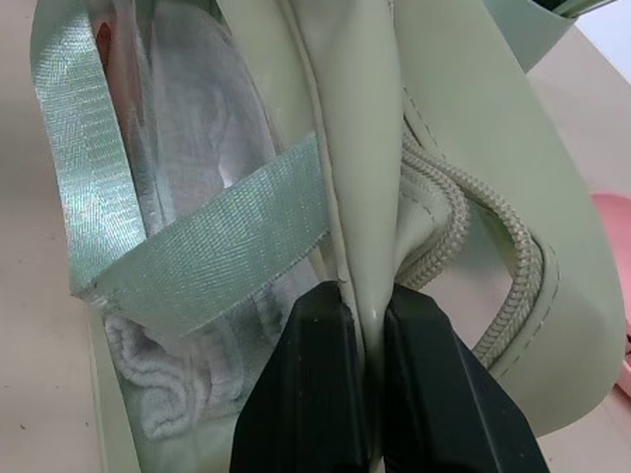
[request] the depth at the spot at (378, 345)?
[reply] 0.080 metres
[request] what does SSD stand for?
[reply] Solid-state drive
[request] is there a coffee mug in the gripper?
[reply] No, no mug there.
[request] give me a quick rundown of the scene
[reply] Black gripper fingers are pinching the edge of a pale green bag with a braided cord and a shiny strap. A light-colored cloth shows behind clear plastic on the left. It's all on a light surface, with something pink at the right edge.
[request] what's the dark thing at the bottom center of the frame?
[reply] It's the pair of black gripper fingers.
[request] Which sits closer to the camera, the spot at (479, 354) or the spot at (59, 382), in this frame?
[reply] the spot at (479, 354)
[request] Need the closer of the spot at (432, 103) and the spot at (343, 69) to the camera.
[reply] the spot at (343, 69)
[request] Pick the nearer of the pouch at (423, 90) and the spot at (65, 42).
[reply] the pouch at (423, 90)
